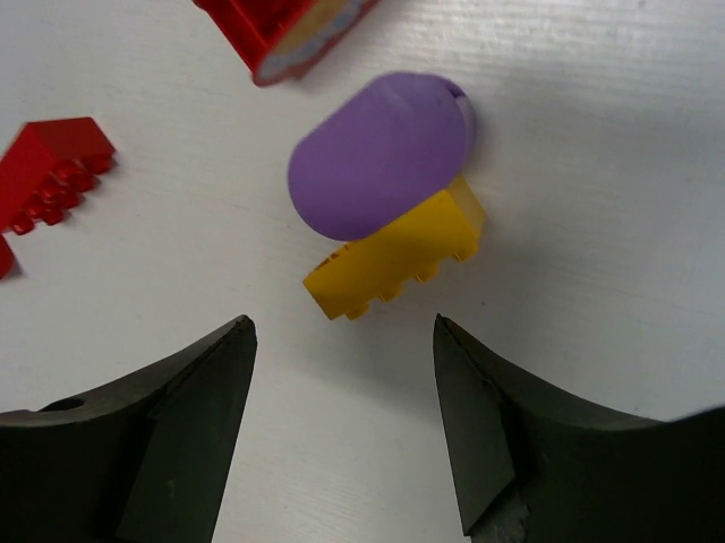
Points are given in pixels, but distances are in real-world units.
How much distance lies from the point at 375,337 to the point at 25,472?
156 mm

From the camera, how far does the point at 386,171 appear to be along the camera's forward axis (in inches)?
5.38

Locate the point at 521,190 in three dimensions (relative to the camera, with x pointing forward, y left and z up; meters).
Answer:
(0.157, -0.056, 0.031)

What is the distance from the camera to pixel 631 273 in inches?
6.13

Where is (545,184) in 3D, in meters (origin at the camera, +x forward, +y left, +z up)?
(0.153, -0.063, 0.032)

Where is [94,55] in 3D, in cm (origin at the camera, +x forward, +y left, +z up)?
(19.0, 11.6, 9.6)

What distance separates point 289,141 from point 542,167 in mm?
96

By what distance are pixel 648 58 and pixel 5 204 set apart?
0.849 feet

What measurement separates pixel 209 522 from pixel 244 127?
0.468 ft

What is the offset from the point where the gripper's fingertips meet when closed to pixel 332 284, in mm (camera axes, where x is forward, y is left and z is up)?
(10, 5, 14)

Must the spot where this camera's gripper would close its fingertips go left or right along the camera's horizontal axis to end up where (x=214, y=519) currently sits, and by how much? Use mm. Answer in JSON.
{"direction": "left", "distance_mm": 32}

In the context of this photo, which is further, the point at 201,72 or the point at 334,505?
the point at 334,505

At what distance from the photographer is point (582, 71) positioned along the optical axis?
0.137 metres

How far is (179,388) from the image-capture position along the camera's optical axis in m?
0.089

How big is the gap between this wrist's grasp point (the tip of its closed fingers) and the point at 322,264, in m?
0.027

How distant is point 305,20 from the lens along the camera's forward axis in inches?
4.90

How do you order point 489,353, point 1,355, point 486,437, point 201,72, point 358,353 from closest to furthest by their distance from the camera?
point 486,437 → point 489,353 → point 201,72 → point 358,353 → point 1,355

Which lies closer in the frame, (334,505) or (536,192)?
(536,192)

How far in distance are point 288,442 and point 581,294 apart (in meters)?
0.172

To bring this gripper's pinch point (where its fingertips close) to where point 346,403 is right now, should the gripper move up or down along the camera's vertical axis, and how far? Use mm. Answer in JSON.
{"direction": "down", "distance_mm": 46}

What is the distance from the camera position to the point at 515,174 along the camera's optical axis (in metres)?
0.155

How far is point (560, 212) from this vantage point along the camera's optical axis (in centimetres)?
15.5

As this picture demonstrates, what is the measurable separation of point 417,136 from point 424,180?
0.043 feet

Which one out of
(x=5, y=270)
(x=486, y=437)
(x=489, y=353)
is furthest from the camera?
(x=5, y=270)

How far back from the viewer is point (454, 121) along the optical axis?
0.125m

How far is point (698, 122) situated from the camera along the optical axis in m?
0.133

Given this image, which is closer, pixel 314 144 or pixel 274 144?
pixel 314 144
